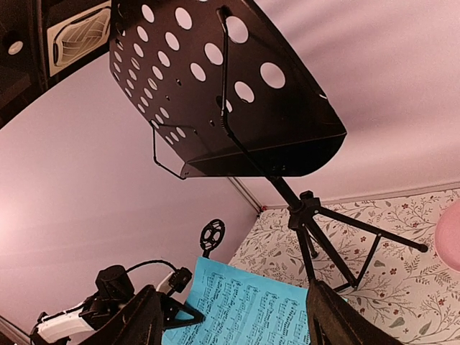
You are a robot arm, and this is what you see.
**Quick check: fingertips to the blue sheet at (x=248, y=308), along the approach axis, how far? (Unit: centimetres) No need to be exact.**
18cm.

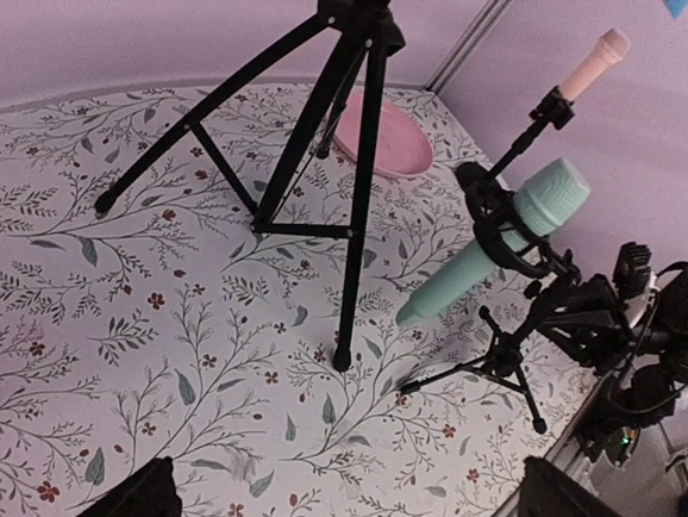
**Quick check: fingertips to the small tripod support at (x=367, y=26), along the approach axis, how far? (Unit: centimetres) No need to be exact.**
22cm.

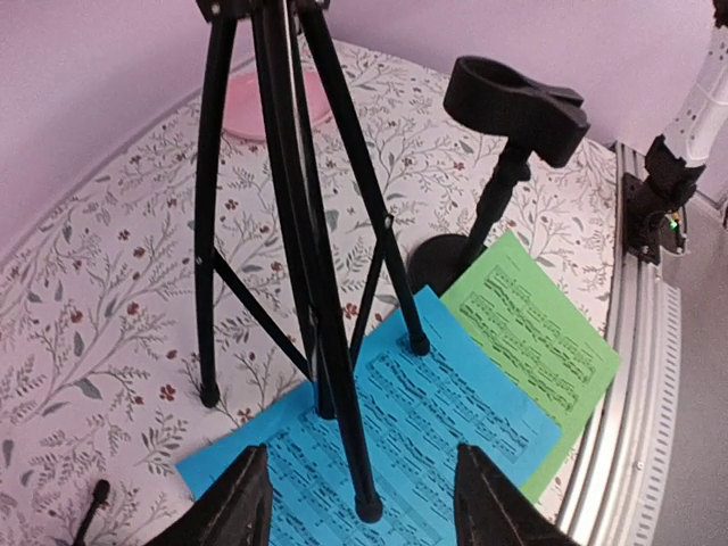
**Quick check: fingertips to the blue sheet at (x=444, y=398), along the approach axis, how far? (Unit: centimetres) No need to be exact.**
20cm.

